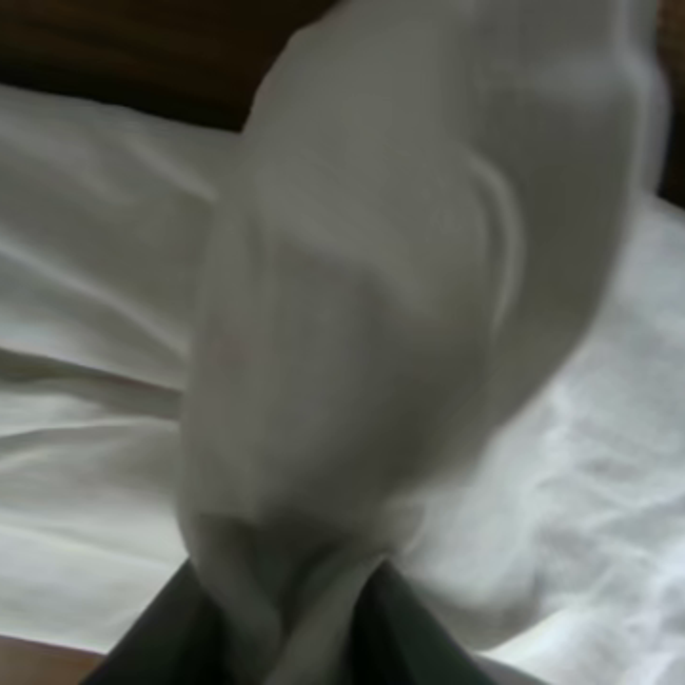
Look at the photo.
How far is the white cloth @ (x=657, y=543) from the end effector fingertips, in centimeters? around 10.5 cm
